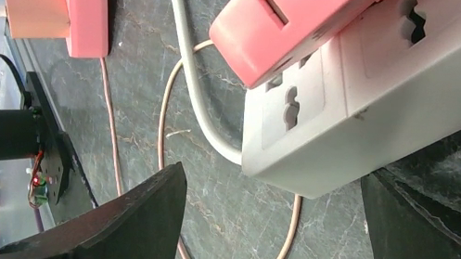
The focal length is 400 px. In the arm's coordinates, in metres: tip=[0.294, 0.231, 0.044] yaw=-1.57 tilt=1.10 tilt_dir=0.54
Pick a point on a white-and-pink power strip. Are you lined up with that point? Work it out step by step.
White-and-pink power strip: pixel (442, 22)
Where the gripper would land if lowered vertically: (272, 171)
Error right in the image ~ 0.068 m
Error up in the image ~ 0.042 m
Image right, in the arm's axes = (cos(yaw), sin(yaw)) = (cos(-1.57), sin(-1.57)) = (0.001, -1.000)
Image up, in the arm's axes = (-sin(yaw), cos(yaw)) = (1.000, 0.001)
Move = error right * image right + error up * image up = 0.068 * (0.001, -1.000) + 0.042 * (1.000, 0.001) = (0.042, -0.068) m
Goal = tip + move = (0.294, 0.231) + (0.042, -0.068) = (0.336, 0.163) m
Distance to move = sqrt(0.042**2 + (-0.068)**2) = 0.080 m
Lined up (within 0.02 m)? 0.080 >= 0.02, so no
